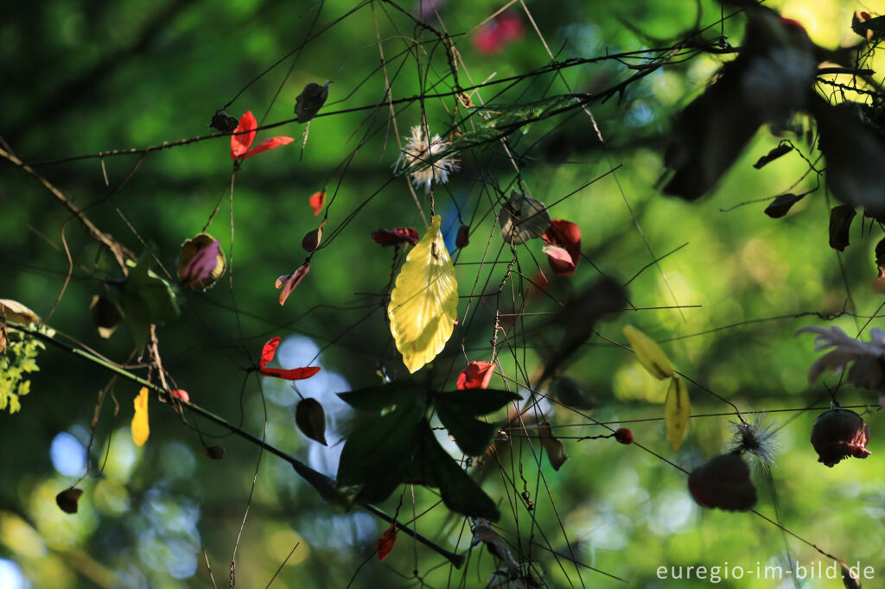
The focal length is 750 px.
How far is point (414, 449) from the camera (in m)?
0.295
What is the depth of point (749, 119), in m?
0.236
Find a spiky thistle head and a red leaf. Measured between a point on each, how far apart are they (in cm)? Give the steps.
Spiky thistle head: pixel (426, 159), depth ~ 36.8 cm
Red leaf: pixel (290, 372), depth ~ 37.8 cm
Gap across the image ~ 12.6 cm
Depth gap = 37.8 - 36.8 = 1.0 cm
Distance = sqrt(gap across the image**2 + depth gap**2) = sqrt(12.6**2 + 1.0**2) = 12.6 cm
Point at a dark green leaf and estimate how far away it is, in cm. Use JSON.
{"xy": [380, 452], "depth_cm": 29.3}
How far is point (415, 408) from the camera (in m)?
0.293
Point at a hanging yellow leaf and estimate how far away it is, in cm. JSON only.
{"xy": [425, 300], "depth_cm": 32.0}
